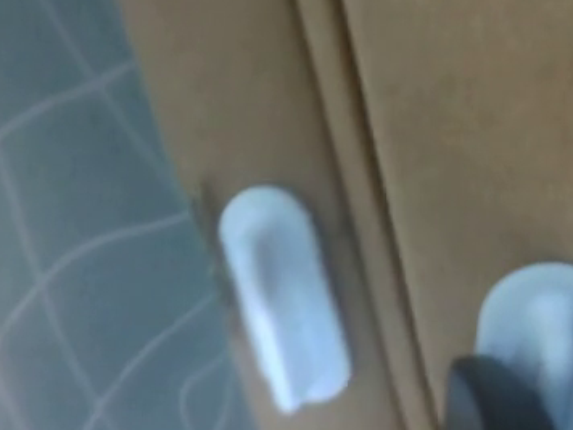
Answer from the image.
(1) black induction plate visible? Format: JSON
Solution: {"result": false}
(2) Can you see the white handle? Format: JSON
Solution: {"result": true}
